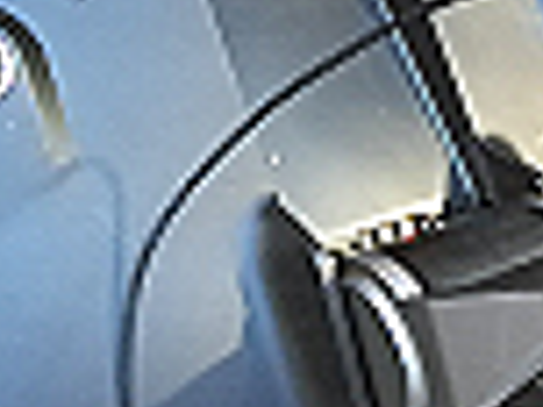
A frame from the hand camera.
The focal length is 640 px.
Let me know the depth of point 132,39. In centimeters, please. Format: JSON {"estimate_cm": 44.6}
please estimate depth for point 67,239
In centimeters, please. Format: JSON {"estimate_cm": 39.8}
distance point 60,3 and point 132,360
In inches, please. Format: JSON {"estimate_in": 9.4}
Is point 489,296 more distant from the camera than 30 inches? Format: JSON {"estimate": false}
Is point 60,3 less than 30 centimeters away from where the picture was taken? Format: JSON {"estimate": false}
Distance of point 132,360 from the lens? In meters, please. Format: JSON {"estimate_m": 0.397}
